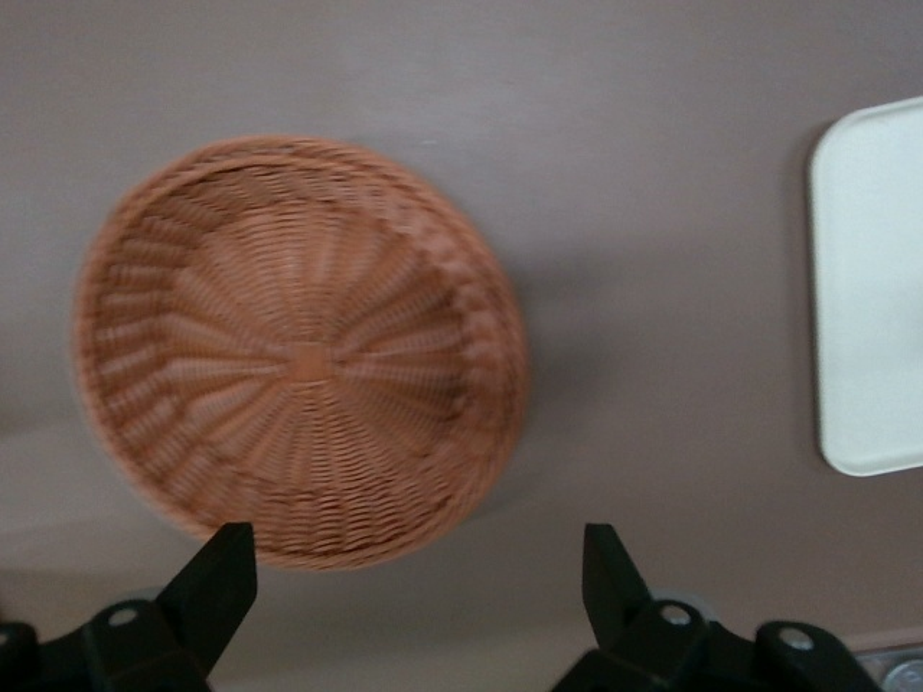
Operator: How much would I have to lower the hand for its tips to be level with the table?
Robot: 10.0 inches.
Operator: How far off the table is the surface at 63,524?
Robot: 0.0 inches.
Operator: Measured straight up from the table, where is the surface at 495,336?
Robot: 1.7 inches.
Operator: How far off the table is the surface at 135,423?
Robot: 1.5 inches.
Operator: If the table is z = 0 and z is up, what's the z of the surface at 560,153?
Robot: 0.0 inches.
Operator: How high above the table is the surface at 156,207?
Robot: 2.0 inches.
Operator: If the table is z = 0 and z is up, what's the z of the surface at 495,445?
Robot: 2.0 inches.
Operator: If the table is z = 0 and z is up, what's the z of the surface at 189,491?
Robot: 1.5 inches.
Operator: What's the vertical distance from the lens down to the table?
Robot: 15.6 inches.
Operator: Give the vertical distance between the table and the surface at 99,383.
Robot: 1.9 inches.
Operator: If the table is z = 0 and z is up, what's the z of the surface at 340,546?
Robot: 1.8 inches.
